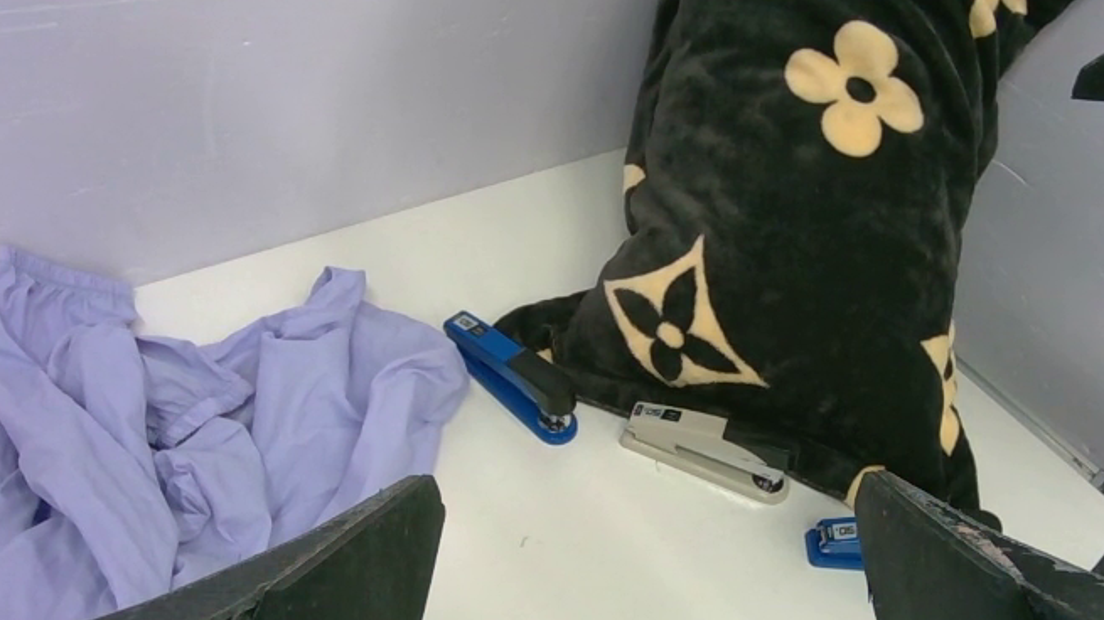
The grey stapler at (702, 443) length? 13.9 cm
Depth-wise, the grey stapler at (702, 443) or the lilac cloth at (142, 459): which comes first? The lilac cloth
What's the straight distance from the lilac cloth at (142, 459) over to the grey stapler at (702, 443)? 39.8 cm
